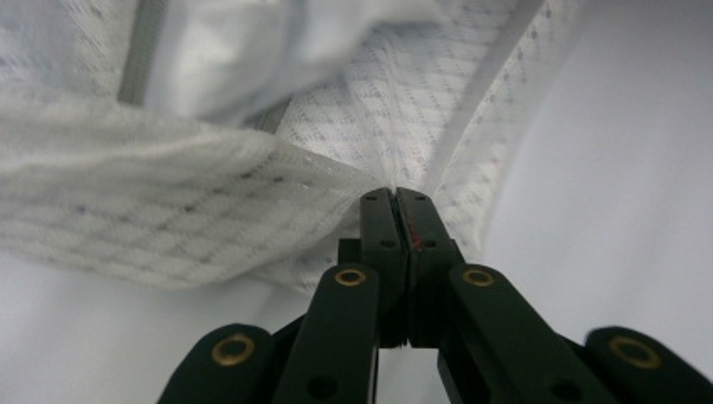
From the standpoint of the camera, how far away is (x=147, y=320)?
0.112 m

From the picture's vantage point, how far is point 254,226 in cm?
10.7

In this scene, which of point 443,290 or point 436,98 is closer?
point 443,290

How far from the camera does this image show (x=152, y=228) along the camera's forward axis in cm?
9.9

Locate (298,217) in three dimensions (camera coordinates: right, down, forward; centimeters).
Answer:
(-1.8, 0.5, 11.0)

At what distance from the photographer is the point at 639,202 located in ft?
0.430

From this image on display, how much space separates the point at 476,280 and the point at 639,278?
3.71 inches

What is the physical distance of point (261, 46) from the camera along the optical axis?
0.391 feet

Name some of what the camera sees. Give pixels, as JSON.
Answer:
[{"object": "mesh", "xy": [169, 202]}]

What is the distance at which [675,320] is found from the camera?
0.124 meters

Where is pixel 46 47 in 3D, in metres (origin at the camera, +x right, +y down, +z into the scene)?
(-0.091, -0.045, 0.107)

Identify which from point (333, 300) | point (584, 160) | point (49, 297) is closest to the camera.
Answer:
point (333, 300)

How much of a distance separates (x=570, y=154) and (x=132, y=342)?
16.7 cm

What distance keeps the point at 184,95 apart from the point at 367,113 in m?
0.063

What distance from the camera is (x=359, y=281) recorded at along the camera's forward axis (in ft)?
0.232

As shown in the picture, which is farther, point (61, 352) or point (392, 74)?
point (392, 74)

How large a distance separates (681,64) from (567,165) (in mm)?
63

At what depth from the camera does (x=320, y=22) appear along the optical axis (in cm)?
12.7
